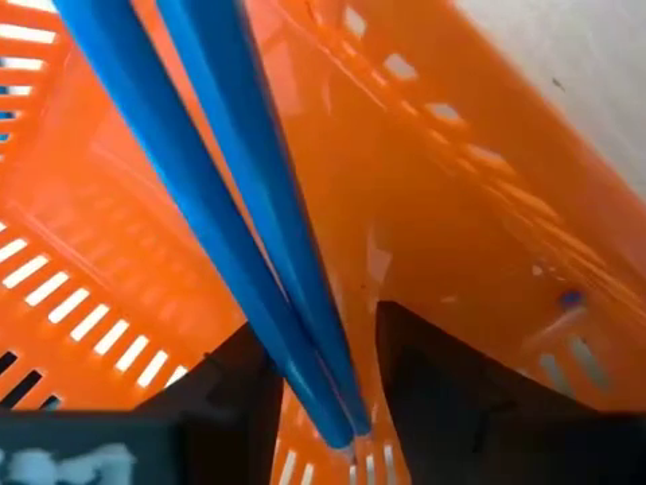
[request] Please say if the orange basket @ (18, 256) is on the left or right of the tool.
[reply] Left
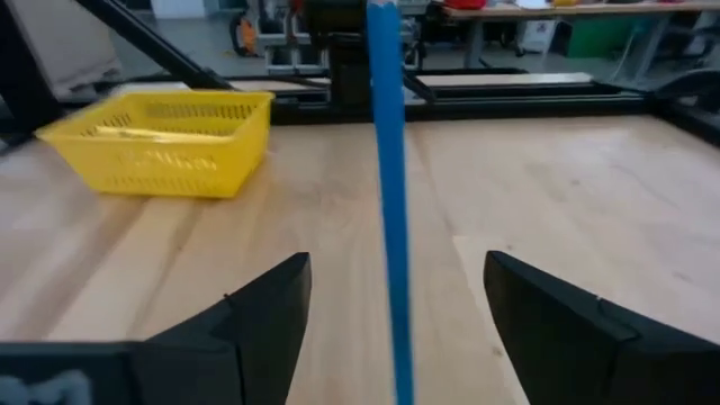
[request] Please say if the yellow basket @ (163, 140) is on the left or right of the tool.
[reply] Left
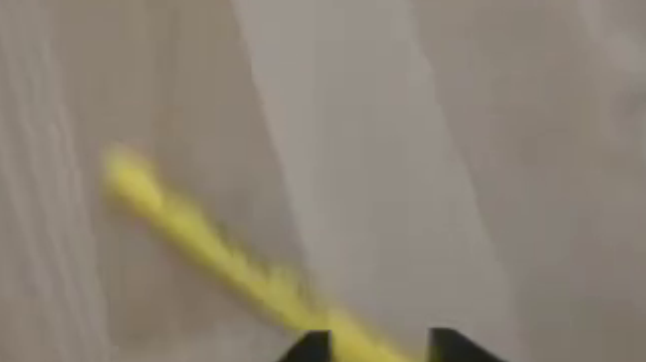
[request] Please say if the pencil @ (212, 252) is on the left or right of the tool.
[reply] Left
